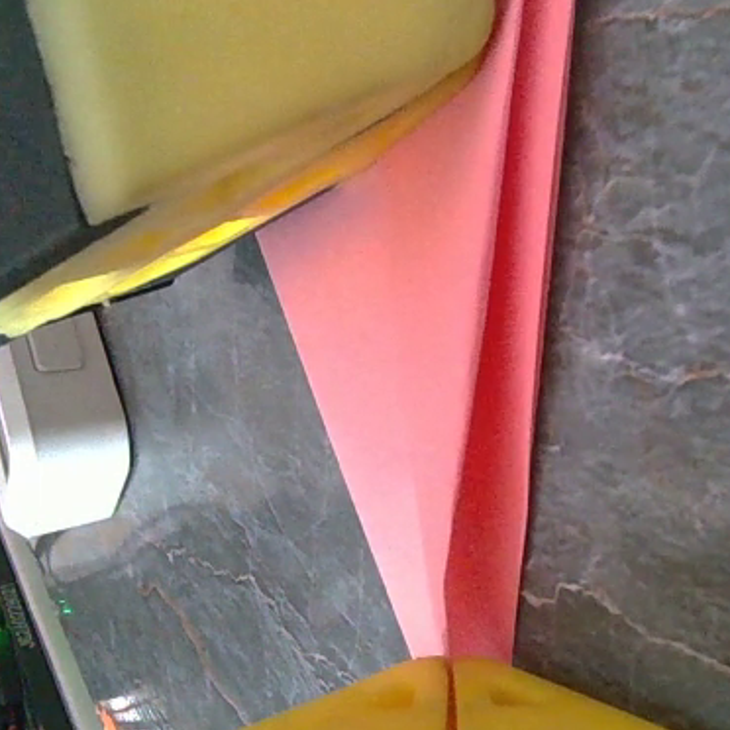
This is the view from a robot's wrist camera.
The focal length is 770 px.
Input: how far forward must the claw go to be level with the paper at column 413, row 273
Output: 21 mm more.
Input: Tell me whether the paper is above or below the gripper axis in the wrist view, and how far.
Output: Around 46 mm up, I think.
Input: How far is the paper laterally from where the fingertips are?
Output: Just about 6 mm to the left.
